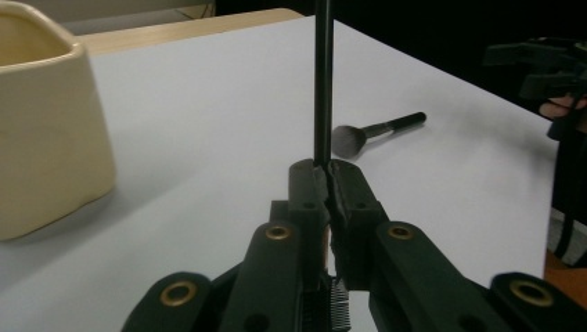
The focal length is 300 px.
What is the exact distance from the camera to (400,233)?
0.073 m

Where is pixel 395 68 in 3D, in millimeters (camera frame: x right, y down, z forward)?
(176, -170, 523)

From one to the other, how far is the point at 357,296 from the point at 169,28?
49.5 cm

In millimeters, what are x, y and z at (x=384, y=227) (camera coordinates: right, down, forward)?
(22, 15, 74)

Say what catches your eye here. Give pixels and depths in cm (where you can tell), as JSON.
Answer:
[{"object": "stick", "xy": [321, 83]}, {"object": "cup", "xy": [43, 125], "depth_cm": 15.5}]

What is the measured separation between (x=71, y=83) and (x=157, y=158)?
110mm

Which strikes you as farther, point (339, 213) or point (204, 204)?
point (204, 204)

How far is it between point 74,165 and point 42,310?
82 millimetres

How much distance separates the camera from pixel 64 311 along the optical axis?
164 mm

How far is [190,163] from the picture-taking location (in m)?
0.262

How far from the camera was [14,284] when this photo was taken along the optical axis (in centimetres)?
16.8

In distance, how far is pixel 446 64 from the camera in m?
0.922

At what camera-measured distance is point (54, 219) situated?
0.635ft

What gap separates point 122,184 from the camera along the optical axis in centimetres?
23.1

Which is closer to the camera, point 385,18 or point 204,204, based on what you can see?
point 204,204

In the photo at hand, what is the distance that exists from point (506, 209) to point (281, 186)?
0.782 ft

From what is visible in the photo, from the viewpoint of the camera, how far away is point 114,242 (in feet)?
0.648

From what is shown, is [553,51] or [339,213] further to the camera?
[553,51]
